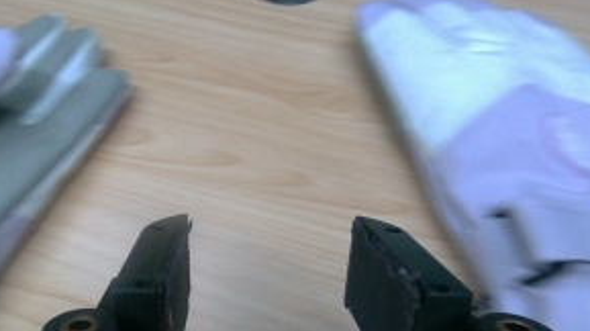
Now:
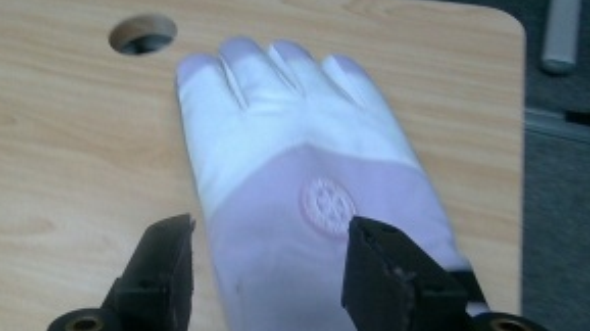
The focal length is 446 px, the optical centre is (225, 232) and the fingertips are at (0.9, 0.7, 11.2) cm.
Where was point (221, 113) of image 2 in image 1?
[427, 52]
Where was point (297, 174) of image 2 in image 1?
[533, 112]
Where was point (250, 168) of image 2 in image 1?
[481, 103]
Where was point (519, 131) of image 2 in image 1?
out of view
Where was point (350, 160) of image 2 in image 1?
[578, 103]
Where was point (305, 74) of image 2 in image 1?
[502, 21]
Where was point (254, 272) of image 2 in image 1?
[518, 200]
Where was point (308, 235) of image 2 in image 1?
[560, 170]
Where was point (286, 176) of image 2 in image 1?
[523, 113]
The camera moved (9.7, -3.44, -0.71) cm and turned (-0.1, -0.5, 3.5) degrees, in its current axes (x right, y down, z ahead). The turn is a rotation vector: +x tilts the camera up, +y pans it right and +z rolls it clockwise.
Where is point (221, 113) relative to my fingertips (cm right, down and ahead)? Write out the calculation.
Match in image 1: (427, 52)
Lens distortion: small
Without the rotation = (427, 52) rotated by (0.1, 0.5, -3.5) degrees = (420, 38)
Disparity in x = 420 − 221 = 199 px
Pixels from centre = 420 − 225 = 195 px
Depth = (focal length × move right − pixels from centre × move ahead) ÷ disparity = (446 × 9.7 − 195 × (-0.71)) ÷ 199 = (4326.2 − (-138.45)) ÷ 199 = 4464.65 ÷ 199 = 22.4 cm
Right of the camera = (x − centre x) × depth ÷ focal length = (221 − 225) × 22.4 ÷ 446 = -0.2 cm
Down from the camera = (y − centre y) × depth ÷ focal length = (113 − 232) × 22.4 ÷ 446 = -6.0 cm
From the fingertips = (right, down, depth) − fingertips = (-0.2, -6.0, 22.4) − (0.9, 0.7, 11.2) = (-1.1, -6.7, 11.2) cm
Between the fingers? no
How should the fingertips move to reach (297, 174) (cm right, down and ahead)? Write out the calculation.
Match in image 1: (533, 112)
Lens distortion: small
Without the rotation = (533, 112) rotated by (0.1, 0.5, -3.5) degrees = (531, 92)
Disparity in x = 531 − 297 = 234 px
Pixels from centre = 531 − 225 = 306 px
Depth = (focal length × move right − pixels from centre × move ahead) ÷ disparity = (446 × 9.7 − 306 × (-0.71)) ÷ 234 = (4326.2 − (-217.26)) ÷ 234 = 4543.46 ÷ 234 = 19.4 cm
Right of the camera = (x − centre x) × depth ÷ focal length = (297 − 225) × 19.4 ÷ 446 = 3.1 cm
Down from the camera = (y − centre y) × depth ÷ focal length = (174 − 232) × 19.4 ÷ 446 = -2.5 cm
From the fingertips = (right, down, depth) − fingertips = (3.1, -2.5, 19.4) − (0.9, 0.7, 11.2) = (2.2, -3.2, 8.2) cm
Between the fingers? no
